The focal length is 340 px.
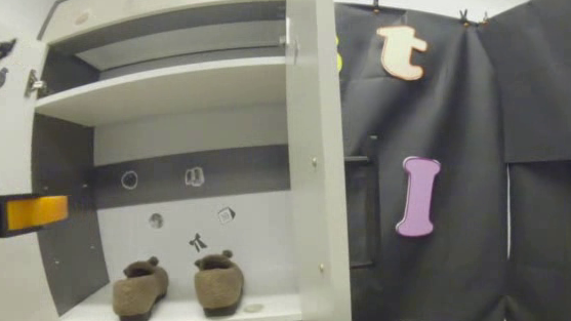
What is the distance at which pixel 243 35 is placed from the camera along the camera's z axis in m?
0.704

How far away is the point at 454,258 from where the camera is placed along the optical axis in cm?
96.4

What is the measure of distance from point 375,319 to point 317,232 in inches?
34.96

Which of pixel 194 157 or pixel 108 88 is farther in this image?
pixel 194 157

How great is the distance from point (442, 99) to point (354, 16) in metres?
0.490

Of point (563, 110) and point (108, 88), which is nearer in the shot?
point (108, 88)

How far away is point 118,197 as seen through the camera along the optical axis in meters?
0.742

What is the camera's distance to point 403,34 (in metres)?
1.108

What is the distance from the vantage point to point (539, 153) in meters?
0.825

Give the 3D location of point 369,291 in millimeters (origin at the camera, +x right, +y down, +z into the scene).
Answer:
(275, 485, 959)

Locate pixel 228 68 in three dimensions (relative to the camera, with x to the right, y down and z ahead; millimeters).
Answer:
(-97, -177, 517)

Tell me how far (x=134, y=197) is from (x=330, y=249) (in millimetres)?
659

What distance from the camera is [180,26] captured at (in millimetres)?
613

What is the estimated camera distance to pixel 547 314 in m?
0.695

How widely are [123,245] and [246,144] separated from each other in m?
0.419

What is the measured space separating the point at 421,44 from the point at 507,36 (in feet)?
1.130

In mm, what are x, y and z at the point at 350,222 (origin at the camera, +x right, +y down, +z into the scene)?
(203, 217, 986)

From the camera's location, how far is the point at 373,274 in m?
0.968

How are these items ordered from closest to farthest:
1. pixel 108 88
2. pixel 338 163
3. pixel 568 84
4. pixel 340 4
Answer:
pixel 338 163 → pixel 108 88 → pixel 568 84 → pixel 340 4

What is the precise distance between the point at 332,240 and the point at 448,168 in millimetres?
951

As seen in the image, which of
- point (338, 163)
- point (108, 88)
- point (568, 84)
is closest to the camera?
point (338, 163)

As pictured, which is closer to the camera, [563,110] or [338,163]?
[338,163]

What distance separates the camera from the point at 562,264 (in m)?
0.683
